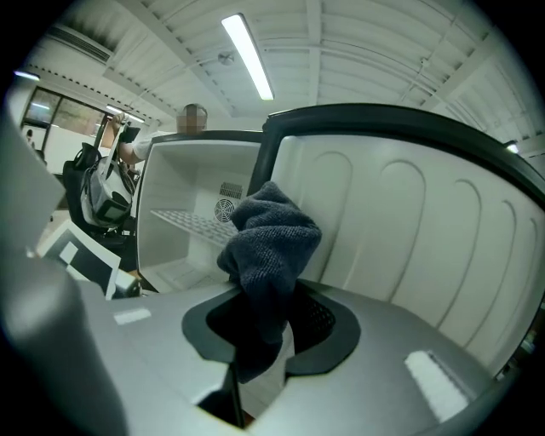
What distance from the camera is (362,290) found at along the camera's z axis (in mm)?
84

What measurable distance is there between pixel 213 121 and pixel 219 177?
10.550ft

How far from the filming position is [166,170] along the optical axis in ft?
1.080

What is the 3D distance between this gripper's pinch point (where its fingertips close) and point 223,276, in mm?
424

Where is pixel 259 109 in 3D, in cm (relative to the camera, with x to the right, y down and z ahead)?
(-30.4, -213.0, 214.4)

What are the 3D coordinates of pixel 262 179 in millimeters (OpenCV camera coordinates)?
(-12, -37, 130)

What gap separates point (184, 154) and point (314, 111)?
14.65 inches

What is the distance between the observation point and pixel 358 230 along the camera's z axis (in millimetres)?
91

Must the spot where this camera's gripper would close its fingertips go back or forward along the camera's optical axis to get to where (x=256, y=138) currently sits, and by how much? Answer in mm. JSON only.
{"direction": "forward", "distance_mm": 85}

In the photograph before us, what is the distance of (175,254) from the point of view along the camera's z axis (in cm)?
43.0

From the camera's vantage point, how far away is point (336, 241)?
9.9 cm

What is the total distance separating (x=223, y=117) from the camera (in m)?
2.462

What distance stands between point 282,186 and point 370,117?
9.8 centimetres

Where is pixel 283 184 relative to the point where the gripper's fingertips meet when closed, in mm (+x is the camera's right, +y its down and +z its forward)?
(16, -81, 6)

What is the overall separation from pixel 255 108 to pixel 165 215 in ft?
9.247

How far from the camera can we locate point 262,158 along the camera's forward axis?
5.19 inches

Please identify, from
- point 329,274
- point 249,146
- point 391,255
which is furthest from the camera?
point 249,146

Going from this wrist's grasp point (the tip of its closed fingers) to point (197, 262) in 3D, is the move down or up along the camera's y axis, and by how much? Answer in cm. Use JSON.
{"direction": "down", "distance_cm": 14.5}

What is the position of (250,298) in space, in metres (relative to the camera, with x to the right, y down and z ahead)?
(-0.015, 0.053, 0.073)

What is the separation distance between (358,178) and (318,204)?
0.040 m

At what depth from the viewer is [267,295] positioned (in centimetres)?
7.2

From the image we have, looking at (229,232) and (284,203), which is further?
(229,232)

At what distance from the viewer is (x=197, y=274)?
1.351 ft

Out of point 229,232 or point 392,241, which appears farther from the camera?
point 229,232

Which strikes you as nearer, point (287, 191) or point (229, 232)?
point (287, 191)

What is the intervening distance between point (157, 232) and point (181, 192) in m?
0.169

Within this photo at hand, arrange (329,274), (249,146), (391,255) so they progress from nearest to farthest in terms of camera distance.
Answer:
(391,255)
(329,274)
(249,146)
